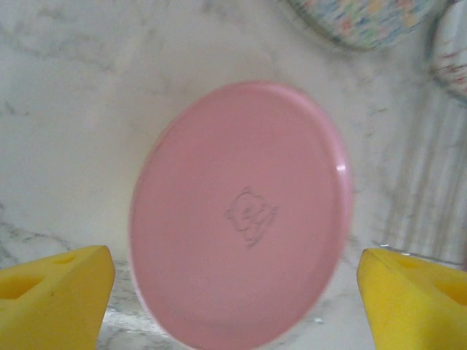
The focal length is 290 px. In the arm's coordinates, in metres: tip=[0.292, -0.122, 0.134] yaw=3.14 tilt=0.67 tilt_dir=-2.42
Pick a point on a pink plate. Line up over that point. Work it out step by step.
Pink plate: pixel (241, 211)
Going straight down, the gripper lands at: (156, 207)
Error right in the image ≈ 0.071 m
Error up in the image ≈ -0.013 m
Image right, in the arm's axes = (cos(yaw), sin(yaw)) = (cos(3.14), sin(3.14)) = (-1.000, 0.002)
Image up, in the arm's axes = (-sin(yaw), cos(yaw)) = (-0.002, -1.000)
Move = error right × image right + error up × image up = 0.071 × (-1.000, 0.002) + (-0.013) × (-0.002, -1.000) = (-0.071, 0.013) m
New position = tip + move = (0.292, -0.122) + (-0.071, 0.013) = (0.221, -0.109) m
Length of the move = √((-0.071)² + 0.013²) = 0.072 m
Lined up before moving (within 0.02 m)? 0.072 ≥ 0.02, so no
